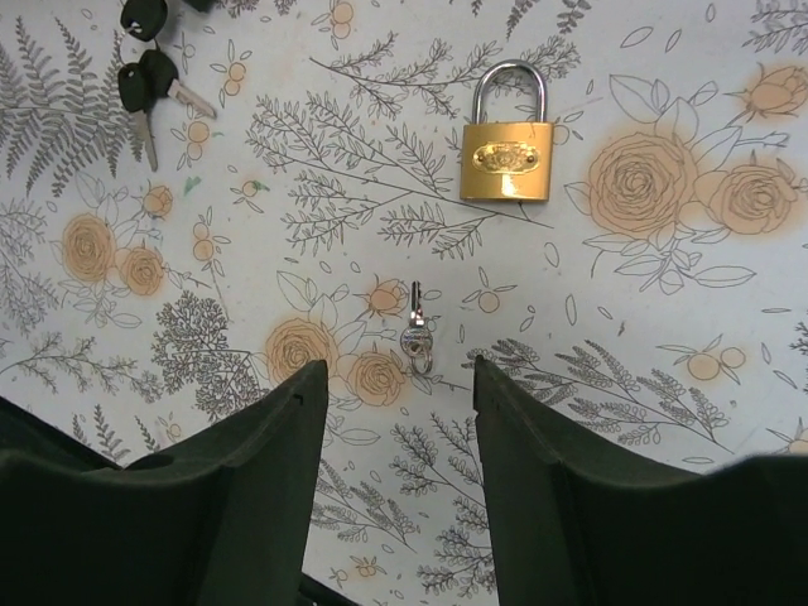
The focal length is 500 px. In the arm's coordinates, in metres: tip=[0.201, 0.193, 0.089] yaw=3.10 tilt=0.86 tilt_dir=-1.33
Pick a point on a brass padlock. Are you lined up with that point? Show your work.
Brass padlock: pixel (505, 157)
Spot straight below the gripper: (455, 341)
Error right in the image: about 0.023 m
Error up in the image: about 0.078 m
Image right, in the arm's axes = (cos(yaw), sin(yaw)) = (cos(3.10), sin(3.10)) = (-0.999, 0.042)
Image up, in the arm's axes = (-sin(yaw), cos(yaw)) = (-0.042, -0.999)
Move = error right * image right + error up * image up = 0.023 * (-0.999, 0.042) + 0.078 * (-0.042, -0.999) = (-0.026, -0.077) m
New position = tip + move = (0.201, 0.193) + (-0.026, -0.077) = (0.175, 0.116) m
Distance to move = sqrt((-0.026)^2 + (-0.077)^2) = 0.081 m
Lined up (within 0.02 m)? 0.081 >= 0.02, so no
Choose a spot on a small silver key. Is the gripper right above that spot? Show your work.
Small silver key: pixel (415, 340)
Spot straight below the gripper: (455, 341)
Error right in the image: about -0.018 m
Error up in the image: about 0.000 m
Image right, in the arm's axes = (cos(yaw), sin(yaw)) = (cos(3.10), sin(3.10)) = (-0.999, 0.042)
Image up, in the arm's axes = (-sin(yaw), cos(yaw)) = (-0.042, -0.999)
Move = error right * image right + error up * image up = -0.018 * (-0.999, 0.042) + 0.000 * (-0.042, -0.999) = (0.018, -0.001) m
New position = tip + move = (0.201, 0.193) + (0.018, -0.001) = (0.219, 0.192) m
Distance to move = sqrt(0.018^2 + (-0.001)^2) = 0.018 m
Lined up (within 0.02 m)? 0.018 < 0.02, so yes
